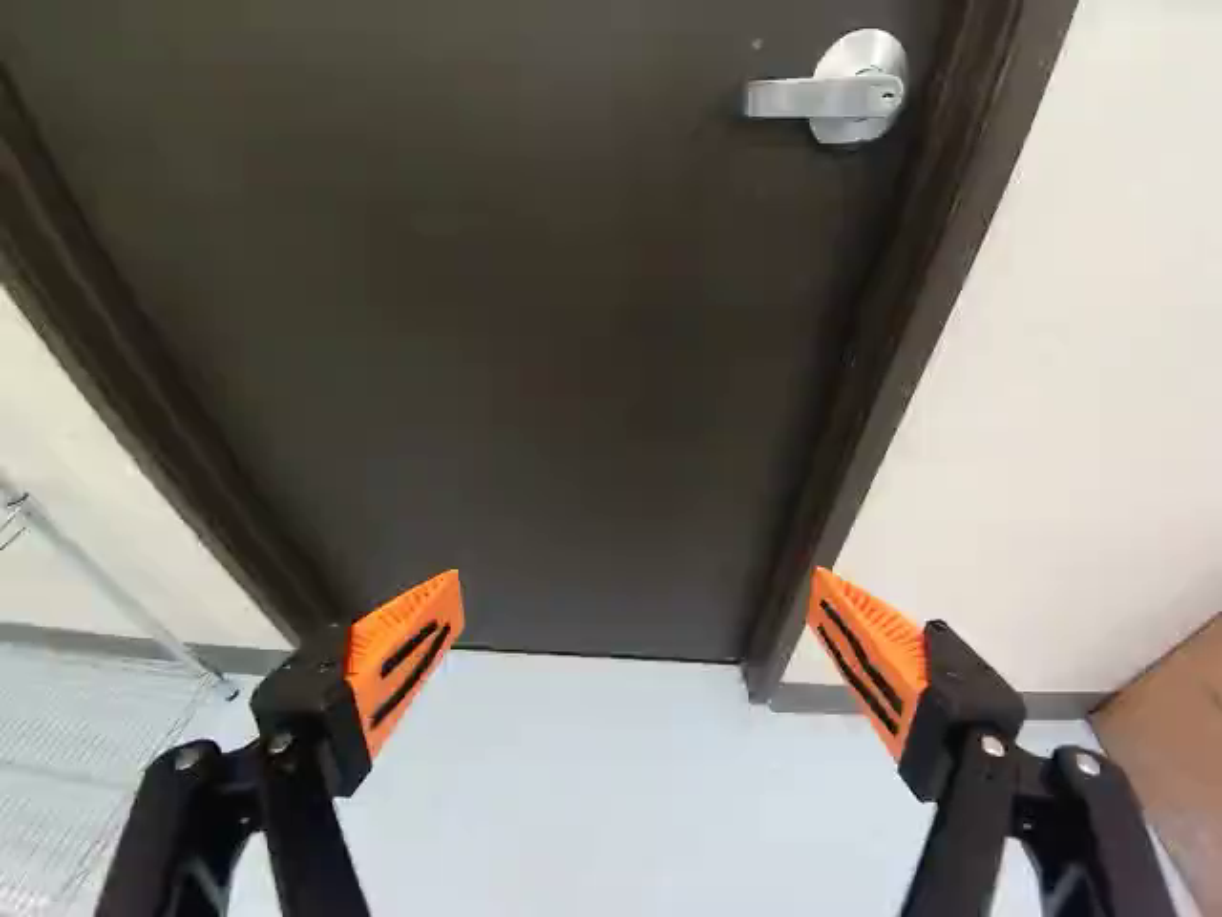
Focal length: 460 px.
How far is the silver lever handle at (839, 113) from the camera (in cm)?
34.5
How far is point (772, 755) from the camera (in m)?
0.953
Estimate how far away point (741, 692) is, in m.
1.053
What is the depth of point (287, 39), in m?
0.375
